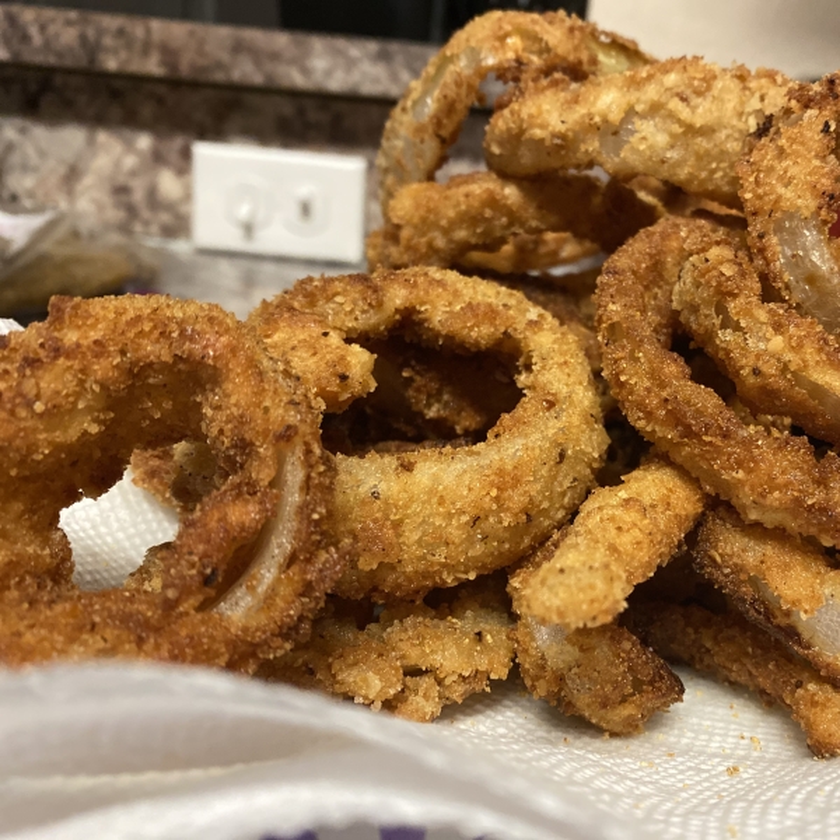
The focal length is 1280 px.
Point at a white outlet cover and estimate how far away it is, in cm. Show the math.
Position in the image: (279, 202)
Edges: (193, 189), (363, 214)
Apparent span = √((363 - 193)² + (214 - 189)²) = 172 px
True span ≈ 11.4 cm
Distance = focal length × true span / apparent span = 1280 × 11.4 / 172 = 84.8 cm
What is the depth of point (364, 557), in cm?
50.2
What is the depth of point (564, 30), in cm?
58.9
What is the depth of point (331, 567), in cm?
48.0
